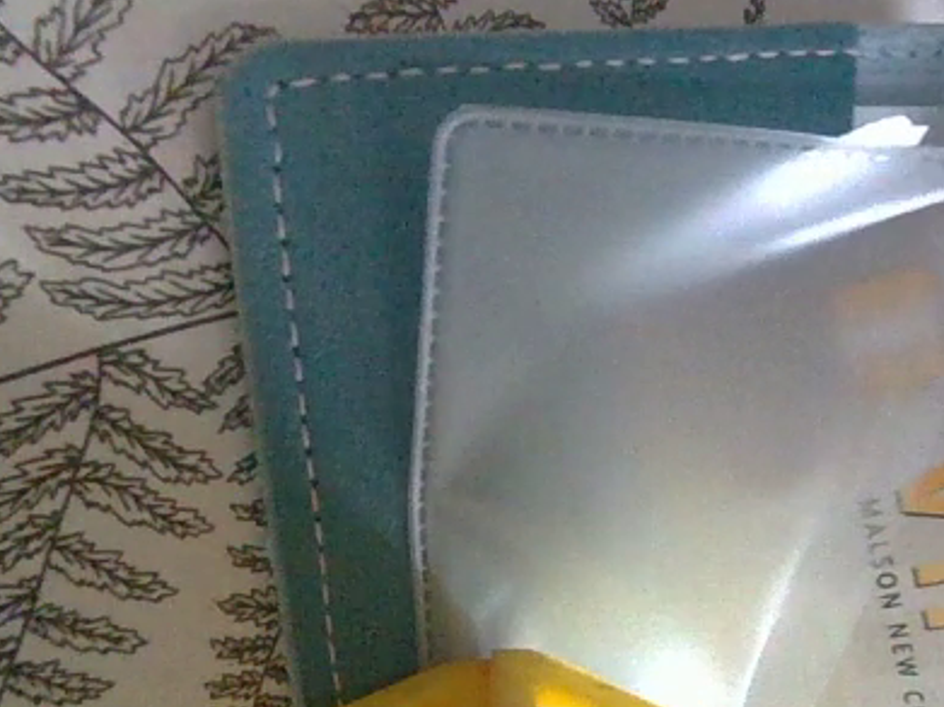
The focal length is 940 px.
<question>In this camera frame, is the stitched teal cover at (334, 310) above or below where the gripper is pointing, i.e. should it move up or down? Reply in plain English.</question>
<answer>Nudge it up.</answer>
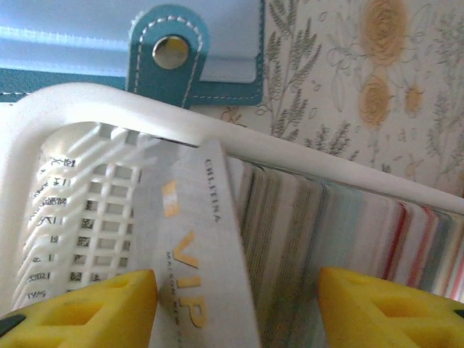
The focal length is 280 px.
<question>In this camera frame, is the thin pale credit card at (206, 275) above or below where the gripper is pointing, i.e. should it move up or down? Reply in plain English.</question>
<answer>Nudge it up.</answer>
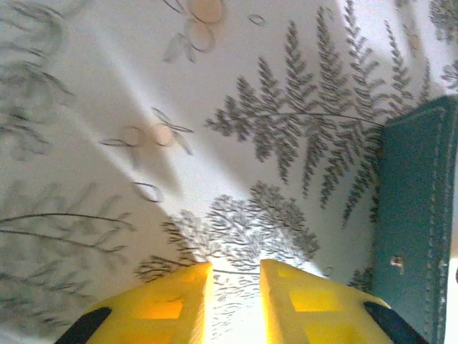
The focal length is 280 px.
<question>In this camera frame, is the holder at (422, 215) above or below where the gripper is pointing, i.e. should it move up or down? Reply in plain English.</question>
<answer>Nudge it up.</answer>
